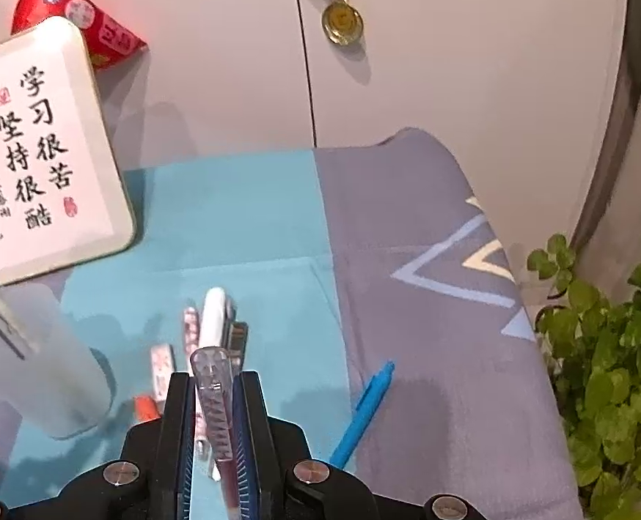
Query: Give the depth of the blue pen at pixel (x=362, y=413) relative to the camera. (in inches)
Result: 11.2
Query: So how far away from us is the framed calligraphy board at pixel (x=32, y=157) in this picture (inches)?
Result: 14.0
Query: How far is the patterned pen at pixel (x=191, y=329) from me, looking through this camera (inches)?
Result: 13.3
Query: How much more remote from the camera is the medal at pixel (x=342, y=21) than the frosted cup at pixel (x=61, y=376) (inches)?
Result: 12.6
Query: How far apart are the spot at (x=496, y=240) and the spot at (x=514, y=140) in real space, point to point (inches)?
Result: 15.2
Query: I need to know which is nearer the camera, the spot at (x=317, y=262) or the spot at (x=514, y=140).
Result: spot at (x=317, y=262)
